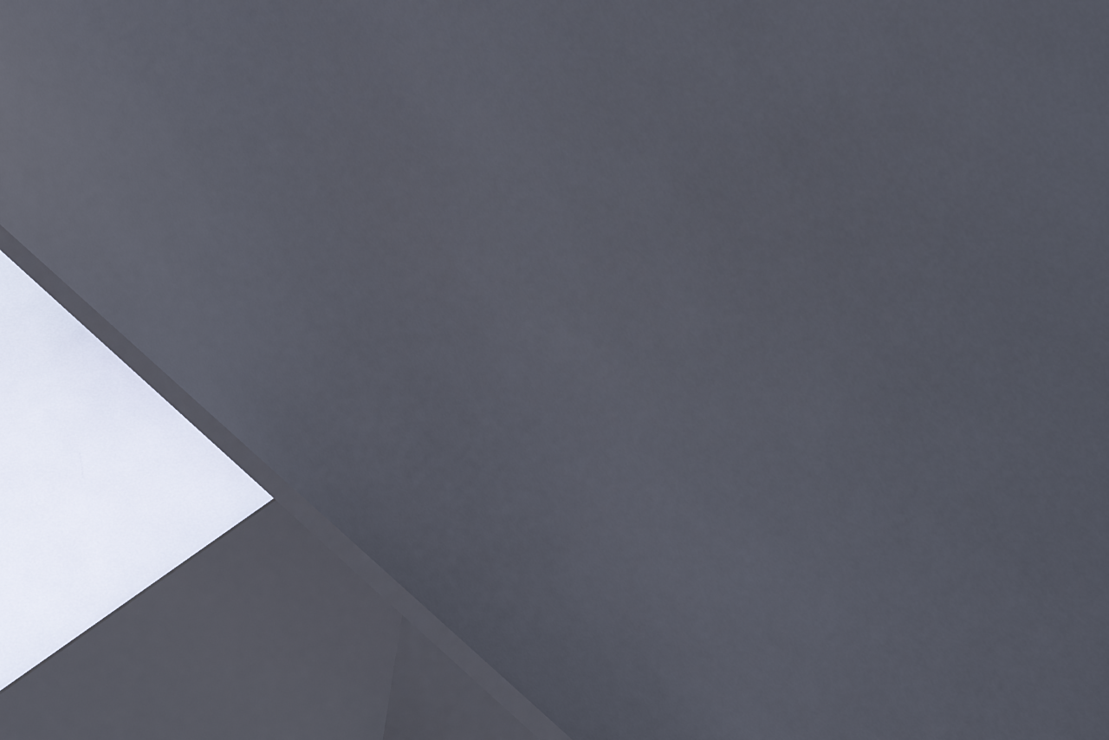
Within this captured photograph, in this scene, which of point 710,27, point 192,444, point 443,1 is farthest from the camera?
point 192,444

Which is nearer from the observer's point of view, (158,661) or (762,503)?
(762,503)

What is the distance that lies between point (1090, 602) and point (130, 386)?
1.261 ft

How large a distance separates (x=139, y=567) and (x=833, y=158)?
0.342 meters

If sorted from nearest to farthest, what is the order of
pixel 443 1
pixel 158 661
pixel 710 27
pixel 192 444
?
pixel 710 27 → pixel 443 1 → pixel 158 661 → pixel 192 444

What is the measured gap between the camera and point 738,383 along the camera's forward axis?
374 mm

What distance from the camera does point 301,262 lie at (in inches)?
17.97

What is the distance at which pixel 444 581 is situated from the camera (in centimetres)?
48.4

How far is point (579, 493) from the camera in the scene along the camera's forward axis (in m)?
0.427

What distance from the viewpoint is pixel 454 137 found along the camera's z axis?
1.298 feet

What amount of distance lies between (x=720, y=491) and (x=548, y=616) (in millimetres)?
78

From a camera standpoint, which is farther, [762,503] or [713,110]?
[762,503]

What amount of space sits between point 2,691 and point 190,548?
0.071 metres

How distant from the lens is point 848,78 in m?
0.319

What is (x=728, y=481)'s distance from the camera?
0.391m

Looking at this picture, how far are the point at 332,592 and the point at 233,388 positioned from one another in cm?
12.1

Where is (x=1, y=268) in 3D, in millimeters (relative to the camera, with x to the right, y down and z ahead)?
(-170, -31, 684)

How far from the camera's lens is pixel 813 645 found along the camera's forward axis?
1.305ft

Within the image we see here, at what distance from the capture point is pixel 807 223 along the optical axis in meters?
0.342

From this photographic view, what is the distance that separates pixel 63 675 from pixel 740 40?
1.066 ft

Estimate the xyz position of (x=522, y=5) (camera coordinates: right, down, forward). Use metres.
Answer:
(-0.005, -0.060, 0.363)

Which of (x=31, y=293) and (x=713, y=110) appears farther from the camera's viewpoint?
(x=31, y=293)

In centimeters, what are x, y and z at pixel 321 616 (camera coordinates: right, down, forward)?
(-6.4, 6.7, 60.7)
